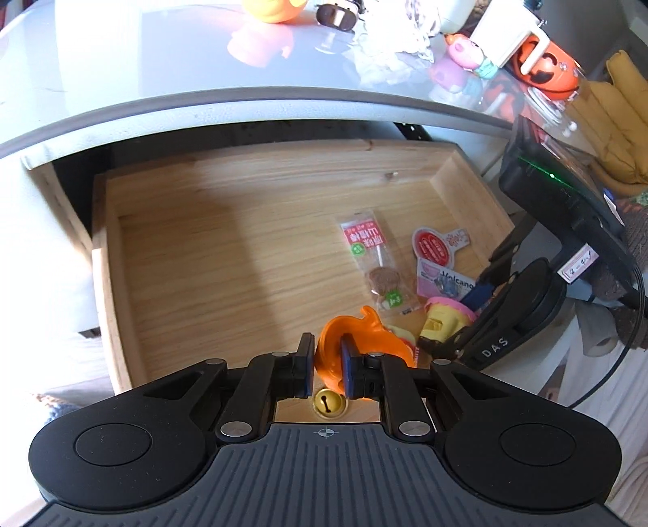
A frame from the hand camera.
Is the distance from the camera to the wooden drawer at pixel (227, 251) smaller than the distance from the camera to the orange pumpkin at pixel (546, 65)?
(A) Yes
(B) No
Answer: (A) Yes
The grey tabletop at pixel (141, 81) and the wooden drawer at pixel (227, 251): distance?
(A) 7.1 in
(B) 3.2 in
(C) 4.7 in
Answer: (A) 7.1 in
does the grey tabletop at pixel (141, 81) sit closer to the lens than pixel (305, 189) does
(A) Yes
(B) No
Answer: (A) Yes
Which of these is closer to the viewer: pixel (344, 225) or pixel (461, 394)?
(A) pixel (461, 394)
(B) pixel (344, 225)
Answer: (A) pixel (461, 394)
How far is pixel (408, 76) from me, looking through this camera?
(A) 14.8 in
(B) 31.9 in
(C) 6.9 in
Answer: (C) 6.9 in
